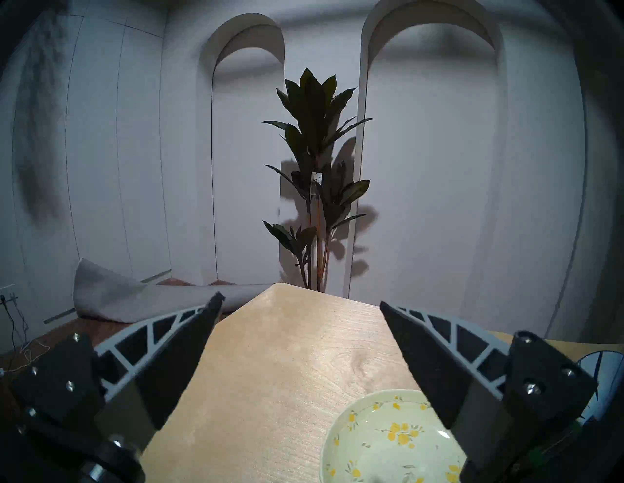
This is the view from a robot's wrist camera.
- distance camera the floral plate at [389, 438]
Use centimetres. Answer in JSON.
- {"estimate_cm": 22.1}
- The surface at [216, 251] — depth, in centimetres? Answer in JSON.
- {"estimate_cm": 224.0}
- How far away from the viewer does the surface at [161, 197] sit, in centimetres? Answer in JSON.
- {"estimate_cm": 205.0}
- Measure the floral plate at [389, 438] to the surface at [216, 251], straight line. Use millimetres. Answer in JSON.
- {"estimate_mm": 2232}
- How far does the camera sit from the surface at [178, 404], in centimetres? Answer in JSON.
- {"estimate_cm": 25.7}
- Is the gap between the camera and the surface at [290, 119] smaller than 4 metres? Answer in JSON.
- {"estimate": true}
